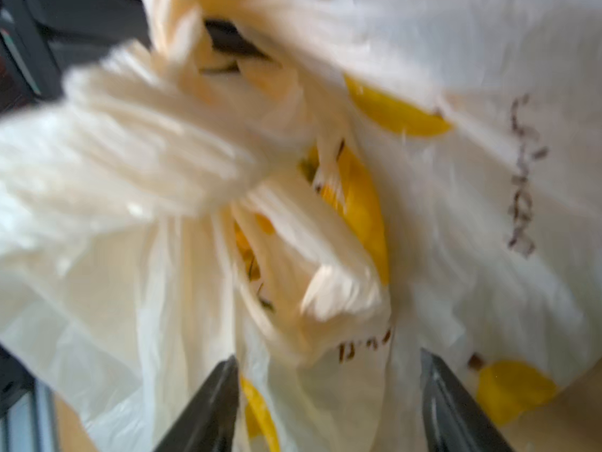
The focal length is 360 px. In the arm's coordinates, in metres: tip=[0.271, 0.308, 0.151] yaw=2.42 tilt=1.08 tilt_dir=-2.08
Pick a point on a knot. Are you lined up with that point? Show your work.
Knot: pixel (155, 144)
Going straight down, the gripper lands at: (411, 405)
Gap right in the image ≈ -0.010 m
Gap up in the image ≈ 0.031 m
Image right, in the arm's axes = (cos(yaw), sin(yaw)) = (cos(2.42), sin(2.42)) = (-0.751, 0.661)
Image up, in the arm's axes = (-sin(yaw), cos(yaw)) = (-0.661, -0.751)
Move = gap right × image right + gap up × image up = -0.010 × (-0.751, 0.661) + 0.031 × (-0.661, -0.751) = (-0.013, -0.030) m
Goal = tip + move = (0.271, 0.308) + (-0.013, -0.030) = (0.258, 0.278) m
Distance to move = √((-0.013)² + (-0.030)²) = 0.033 m
Lined up (within 0.02 m)? 0.033 ≥ 0.02, so no
